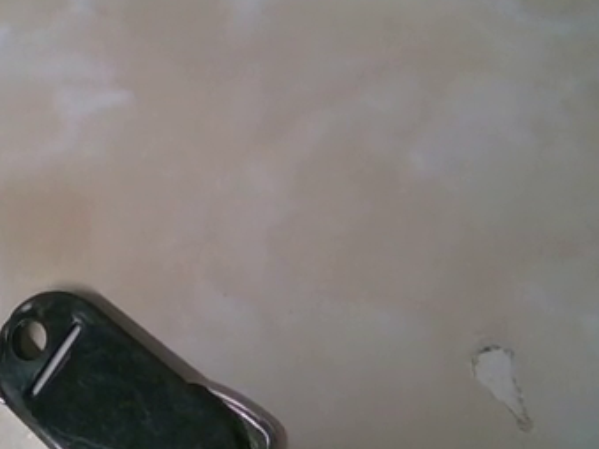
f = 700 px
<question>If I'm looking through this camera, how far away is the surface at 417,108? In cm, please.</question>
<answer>10.7 cm</answer>
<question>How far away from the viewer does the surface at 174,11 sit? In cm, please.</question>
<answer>12.1 cm</answer>
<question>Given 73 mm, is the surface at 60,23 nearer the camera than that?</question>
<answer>nope</answer>
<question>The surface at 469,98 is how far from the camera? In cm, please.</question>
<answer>10.6 cm</answer>
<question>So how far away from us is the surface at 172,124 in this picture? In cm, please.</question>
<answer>11.6 cm</answer>
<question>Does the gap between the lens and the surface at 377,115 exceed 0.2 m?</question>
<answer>nope</answer>
